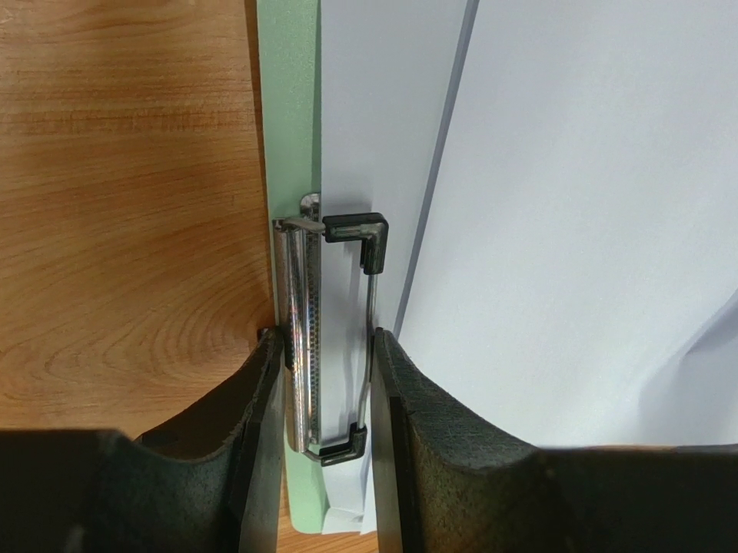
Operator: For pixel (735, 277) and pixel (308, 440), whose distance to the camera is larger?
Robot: Pixel (735, 277)
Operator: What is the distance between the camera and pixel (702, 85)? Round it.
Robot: 16 cm
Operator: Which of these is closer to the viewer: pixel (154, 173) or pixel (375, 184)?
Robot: Pixel (154, 173)
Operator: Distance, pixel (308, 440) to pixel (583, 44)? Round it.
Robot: 14 cm
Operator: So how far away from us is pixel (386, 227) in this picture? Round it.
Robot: 13 cm
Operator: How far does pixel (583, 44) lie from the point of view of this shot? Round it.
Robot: 14 cm
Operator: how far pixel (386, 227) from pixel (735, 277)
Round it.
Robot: 19 cm
